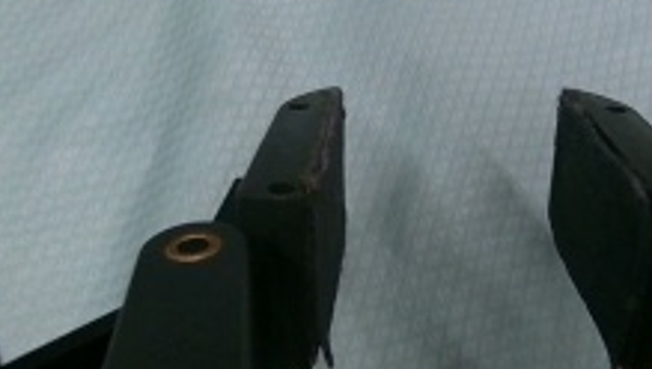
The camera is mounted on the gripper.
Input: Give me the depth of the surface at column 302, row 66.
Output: About 13.0 centimeters from the camera.
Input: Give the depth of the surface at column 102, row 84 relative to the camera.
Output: That's 13.4 centimeters.
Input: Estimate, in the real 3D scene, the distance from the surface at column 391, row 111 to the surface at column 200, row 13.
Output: Around 4.7 centimeters.
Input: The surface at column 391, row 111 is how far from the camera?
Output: It's 12.5 centimeters away.
